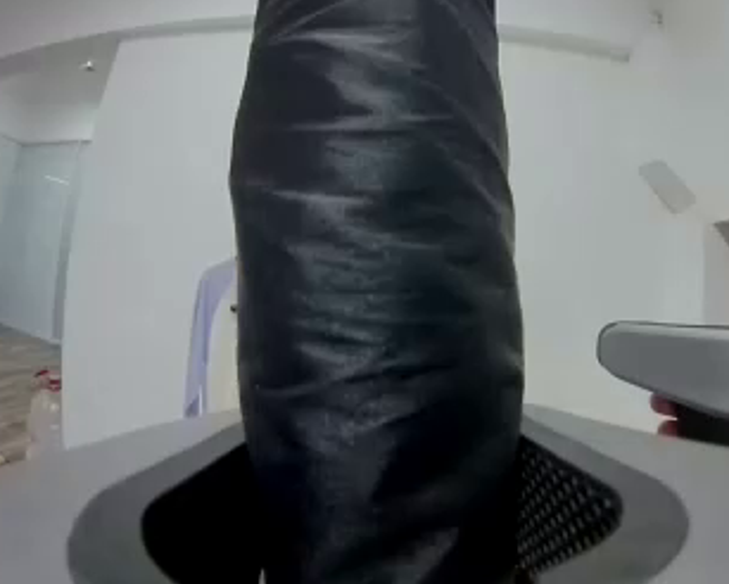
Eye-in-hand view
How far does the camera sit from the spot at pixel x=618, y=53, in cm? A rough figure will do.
About 107 centimeters.
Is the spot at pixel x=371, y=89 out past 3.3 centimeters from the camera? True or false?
True
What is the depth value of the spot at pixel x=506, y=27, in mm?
It's roughly 1089 millimeters from the lens.
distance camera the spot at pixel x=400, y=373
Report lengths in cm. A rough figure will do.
Maybe 6 centimeters.
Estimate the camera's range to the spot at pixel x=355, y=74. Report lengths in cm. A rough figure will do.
Depth: 6 centimeters.
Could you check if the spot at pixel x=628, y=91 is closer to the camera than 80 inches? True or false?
True
